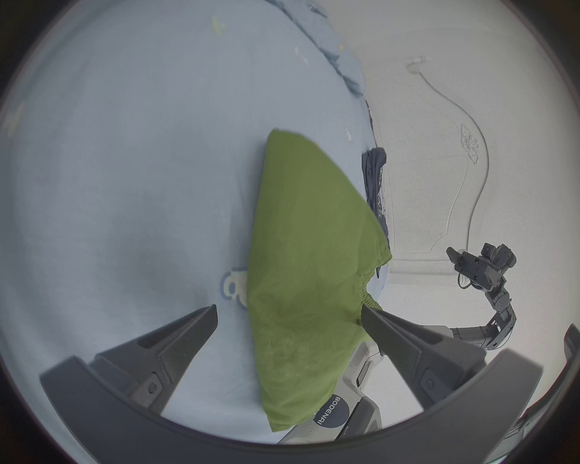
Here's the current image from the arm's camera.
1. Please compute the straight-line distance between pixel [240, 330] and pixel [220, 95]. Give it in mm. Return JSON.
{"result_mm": 196}
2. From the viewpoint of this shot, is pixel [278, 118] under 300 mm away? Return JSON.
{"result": true}
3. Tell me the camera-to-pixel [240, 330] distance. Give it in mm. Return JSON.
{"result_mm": 109}
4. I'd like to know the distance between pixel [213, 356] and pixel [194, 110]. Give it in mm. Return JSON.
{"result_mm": 179}
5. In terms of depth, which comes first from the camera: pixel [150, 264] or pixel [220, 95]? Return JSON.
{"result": "pixel [150, 264]"}
